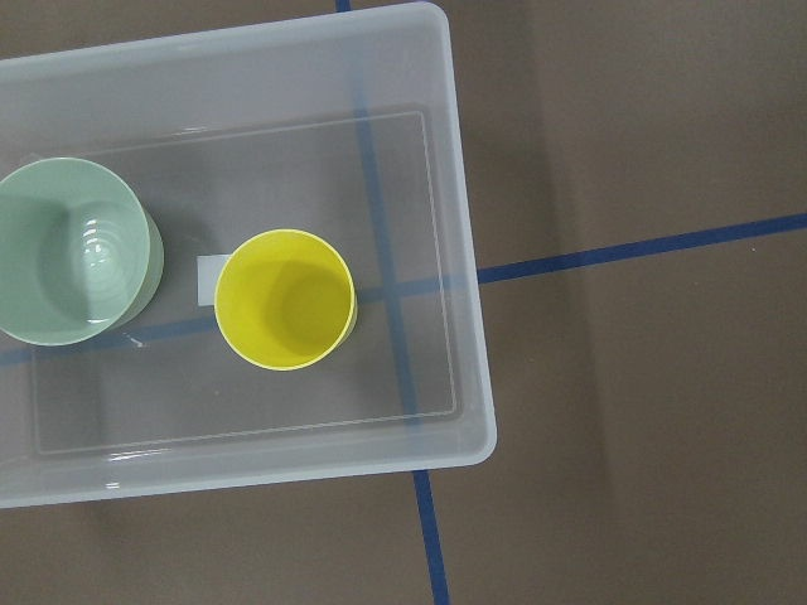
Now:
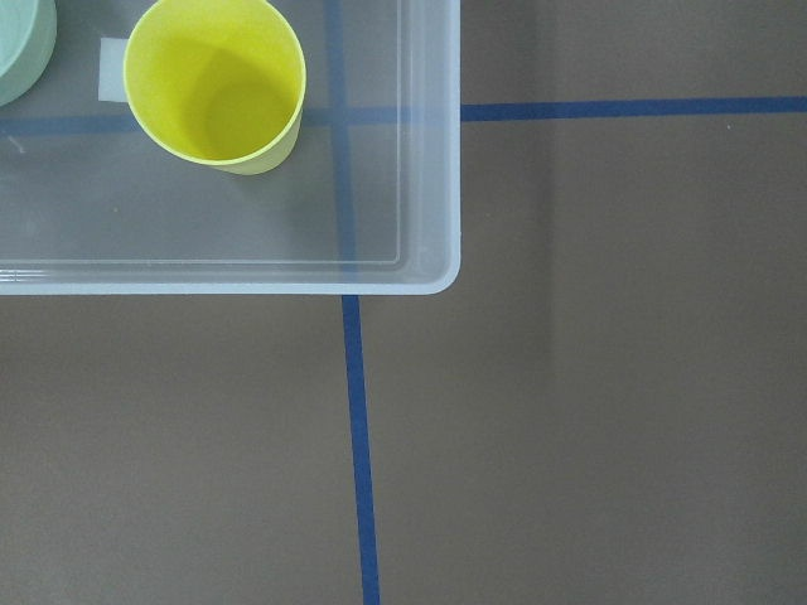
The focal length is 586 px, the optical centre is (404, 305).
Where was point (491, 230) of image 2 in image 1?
[536, 372]
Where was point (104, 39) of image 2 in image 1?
[199, 258]
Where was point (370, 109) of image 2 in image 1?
[416, 282]
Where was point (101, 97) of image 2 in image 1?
[200, 305]
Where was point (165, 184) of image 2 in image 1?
[254, 367]
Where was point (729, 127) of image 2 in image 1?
[754, 249]
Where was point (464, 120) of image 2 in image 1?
[500, 280]
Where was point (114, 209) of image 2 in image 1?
[216, 393]
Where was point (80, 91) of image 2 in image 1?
[184, 301]
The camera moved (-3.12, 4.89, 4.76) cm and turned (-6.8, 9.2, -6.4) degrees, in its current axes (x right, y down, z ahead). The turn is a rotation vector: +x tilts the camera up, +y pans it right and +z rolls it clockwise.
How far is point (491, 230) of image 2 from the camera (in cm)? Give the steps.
In image 1: (536, 372)
Lens distortion: small
With the camera's turn undone = (536, 372) rotated by (6.8, -9.2, 6.4) degrees = (435, 310)
Disparity in y = 310 - 230 = 80 px
Pixels from centre = 310 - 305 = 5 px
Depth = (focal length · move down - pixels from centre · move ahead) / disparity = (586 · 4.89 - 5 · 4.76) / 80 = (2865.54 - 23.8) / 80 = 2841.74 / 80 = 35.5 cm
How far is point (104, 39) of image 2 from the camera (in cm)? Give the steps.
In image 1: (199, 258)
Lens distortion: small
With the camera's turn undone = (199, 258) rotated by (6.8, -9.2, 6.4) degrees = (92, 150)
Disparity in y = 150 - 39 = 111 px
Pixels from centre = 150 - 305 = -155 px
Depth = (focal length · move down - pixels from centre · move ahead) / disparity = (586 · 4.89 - (-155) · 4.76) / 111 = (2865.54 - (-737.8)) / 111 = 3603.34 / 111 = 32.5 cm
